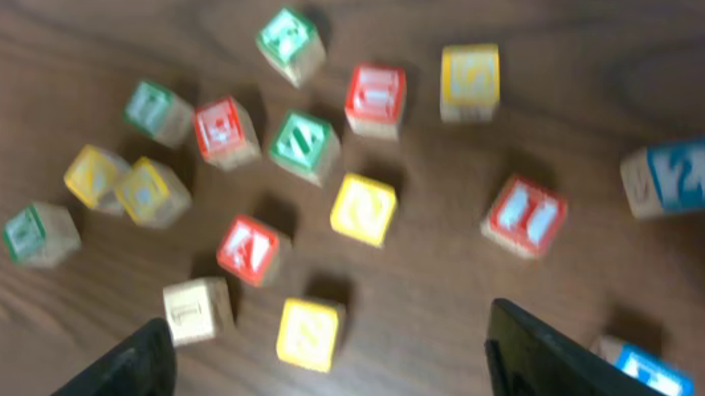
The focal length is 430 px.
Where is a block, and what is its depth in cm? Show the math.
Location: (673, 172)
Edges: (669, 145), (680, 212)
Size in the image = sqrt((680 - 669)**2 + (212 - 145)**2) = 68 px
Actual size ~ 3.3 cm
Distance = focal length * actual size / size in the image = 430 * 3.3 / 68 = 20.9 cm
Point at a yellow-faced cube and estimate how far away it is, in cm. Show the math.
Location: (365, 205)
Edges: (353, 238), (374, 180)
Size in the image = sqrt((374 - 353)**2 + (238 - 180)**2) = 62 px
Actual size ~ 3.3 cm
Distance = focal length * actual size / size in the image = 430 * 3.3 / 62 = 22.9 cm
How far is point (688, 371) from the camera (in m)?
0.214
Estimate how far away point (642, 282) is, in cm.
22.5
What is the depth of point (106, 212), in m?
0.308
